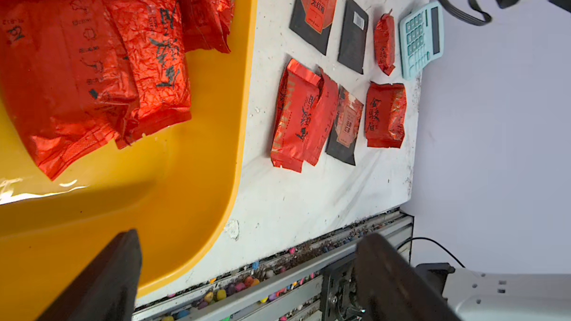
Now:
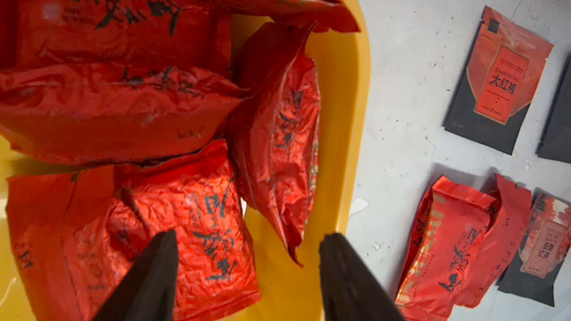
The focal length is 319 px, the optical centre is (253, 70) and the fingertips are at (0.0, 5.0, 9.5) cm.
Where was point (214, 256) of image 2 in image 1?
[164, 62]
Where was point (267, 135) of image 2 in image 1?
out of view
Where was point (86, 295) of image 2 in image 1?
[80, 57]
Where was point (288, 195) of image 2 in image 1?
[220, 3]
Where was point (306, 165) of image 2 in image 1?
out of view
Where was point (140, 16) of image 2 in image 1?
out of view
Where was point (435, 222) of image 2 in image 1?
[291, 88]
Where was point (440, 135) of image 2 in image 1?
[288, 34]
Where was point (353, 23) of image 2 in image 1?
out of view
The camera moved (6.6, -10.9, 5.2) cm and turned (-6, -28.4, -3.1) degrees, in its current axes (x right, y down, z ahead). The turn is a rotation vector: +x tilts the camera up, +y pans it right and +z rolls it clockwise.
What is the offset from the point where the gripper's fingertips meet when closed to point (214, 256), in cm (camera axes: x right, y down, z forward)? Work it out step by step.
Same point in image 1: (164, 62)
Lens distortion: small
Without the rotation = (164, 62) rotated by (6, 28.4, 3.1) degrees = (327, 28)
Parallax in y = 28 − 256 = -228 px
Pixels from centre = 28 − 70 = -42 px
Depth = (focal length × move down − pixels from centre × move ahead) / parallax = (319 × (-10.9) − (-42) × 5.2) / (-228) = (-3477.1 − (-218.4)) / (-228) = -3258.7 / (-228) = 14.3 cm
Right of the camera ≈ -1.7 cm
Down from the camera ≈ 7.8 cm
From the fingertips = (right, down, depth) − fingertips = (-1.7, 7.8, 14.3) − (0.0, 5.0, 9.5) = (-1.7, 2.8, 4.8) cm
Between the fingers? no
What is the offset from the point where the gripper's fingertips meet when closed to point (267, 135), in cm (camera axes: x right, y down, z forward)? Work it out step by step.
Same point in image 1: out of view, so can't triangulate
Estimated depth ≈ 12.7 cm
Right of the camera ≈ 0.6 cm
Down from the camera ≈ 2.4 cm
From the fingertips = (right, down, depth) − fingertips = (0.6, 2.4, 12.7) − (0.0, 5.0, 9.5) = (0.6, -2.6, 3.2) cm
Between the fingers? no
